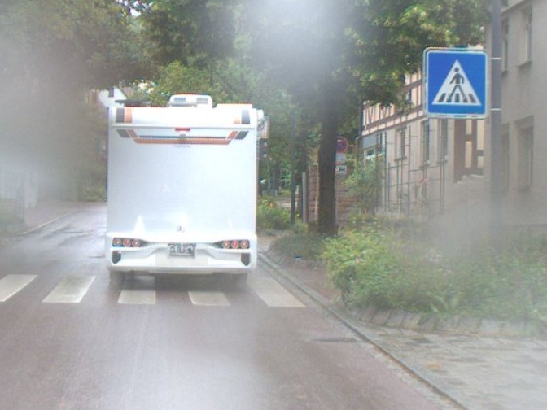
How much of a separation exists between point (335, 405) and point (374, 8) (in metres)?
16.2

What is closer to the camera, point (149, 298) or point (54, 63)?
point (149, 298)

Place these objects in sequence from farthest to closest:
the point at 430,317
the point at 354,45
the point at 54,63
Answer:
the point at 54,63, the point at 354,45, the point at 430,317

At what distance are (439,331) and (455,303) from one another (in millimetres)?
439

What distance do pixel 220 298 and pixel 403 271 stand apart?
3.54 m

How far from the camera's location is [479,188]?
34.9 meters

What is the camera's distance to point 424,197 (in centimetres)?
3653

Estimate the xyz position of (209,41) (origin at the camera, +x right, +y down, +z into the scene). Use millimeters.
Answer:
(-1549, -3769, 31578)

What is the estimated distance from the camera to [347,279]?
16479 millimetres

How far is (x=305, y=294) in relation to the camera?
1920 cm

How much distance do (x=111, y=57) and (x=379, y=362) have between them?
25.2m

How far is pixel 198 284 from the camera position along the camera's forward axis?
19.9m

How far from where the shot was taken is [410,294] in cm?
1522

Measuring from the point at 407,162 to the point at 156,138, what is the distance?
823 inches

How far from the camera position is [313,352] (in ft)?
41.3

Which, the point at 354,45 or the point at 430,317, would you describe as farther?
the point at 354,45

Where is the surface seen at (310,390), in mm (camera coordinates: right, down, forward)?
(286, 1378, 10319)

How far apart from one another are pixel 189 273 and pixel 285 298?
1.43 metres

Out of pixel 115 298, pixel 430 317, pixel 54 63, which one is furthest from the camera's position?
pixel 54 63

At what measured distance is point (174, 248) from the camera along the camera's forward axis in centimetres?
1882

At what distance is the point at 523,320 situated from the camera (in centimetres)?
1427

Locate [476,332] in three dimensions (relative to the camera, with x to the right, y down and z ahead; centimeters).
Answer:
(217, 130, 1429)
